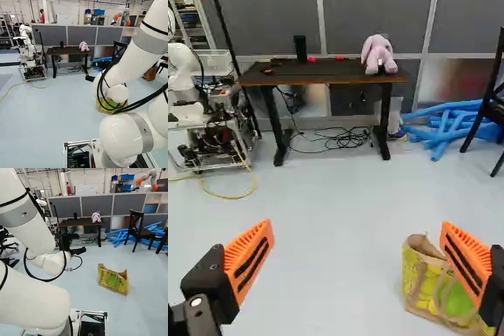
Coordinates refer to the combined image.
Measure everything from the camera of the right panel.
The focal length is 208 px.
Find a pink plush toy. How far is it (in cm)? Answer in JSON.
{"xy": [378, 53], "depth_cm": 128.5}
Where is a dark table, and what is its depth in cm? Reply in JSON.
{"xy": [314, 74], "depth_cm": 134.5}
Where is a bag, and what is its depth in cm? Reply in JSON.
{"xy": [421, 287], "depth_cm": 84.0}
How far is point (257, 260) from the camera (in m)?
0.148
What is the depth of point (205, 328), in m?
0.092
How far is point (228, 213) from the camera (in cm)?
128.1
